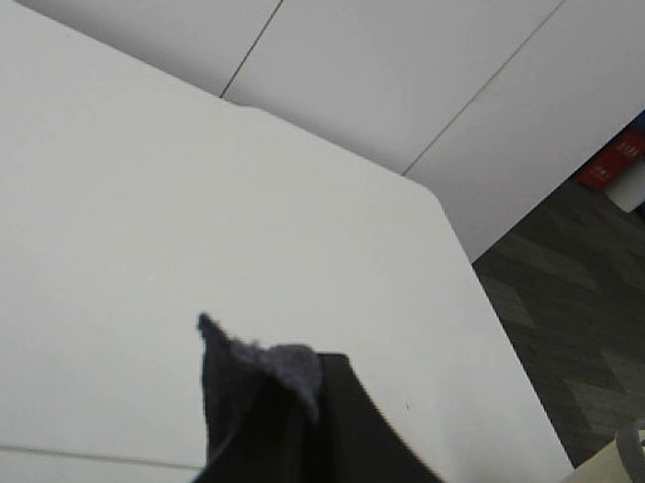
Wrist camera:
Q: Let me know the depth of the spot at pixel (x=149, y=157).
a: 718 millimetres
b: 1065 millimetres
A: a
Q: So how far away from us is the spot at pixel (x=231, y=32) in this picture?
a: 194 millimetres
b: 873 millimetres
c: 412 millimetres
A: b
Q: What's nearer the camera in this picture, the spot at pixel (x=508, y=91) or the spot at pixel (x=480, y=380)?
a: the spot at pixel (x=508, y=91)
b: the spot at pixel (x=480, y=380)
A: b
Q: Please tell me the depth of the spot at pixel (x=502, y=198) as seen from the camera.
a: 1294 millimetres
b: 323 millimetres
c: 162 millimetres
d: 647 millimetres
A: a
